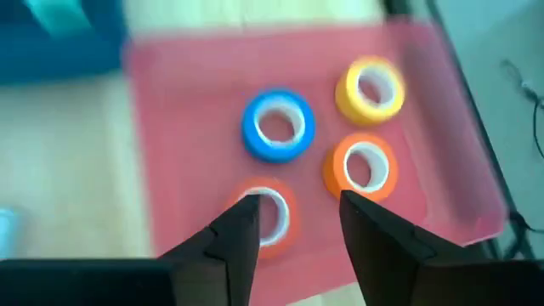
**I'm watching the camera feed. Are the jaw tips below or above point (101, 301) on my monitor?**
above

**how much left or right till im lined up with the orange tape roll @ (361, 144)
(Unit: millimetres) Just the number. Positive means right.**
66

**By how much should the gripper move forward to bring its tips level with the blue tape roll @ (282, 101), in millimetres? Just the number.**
137

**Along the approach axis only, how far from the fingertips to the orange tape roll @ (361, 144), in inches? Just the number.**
5.1

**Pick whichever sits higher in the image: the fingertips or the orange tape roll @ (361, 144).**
the orange tape roll @ (361, 144)

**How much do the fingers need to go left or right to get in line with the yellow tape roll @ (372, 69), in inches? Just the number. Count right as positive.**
3.2

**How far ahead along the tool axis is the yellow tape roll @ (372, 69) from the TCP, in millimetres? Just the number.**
171

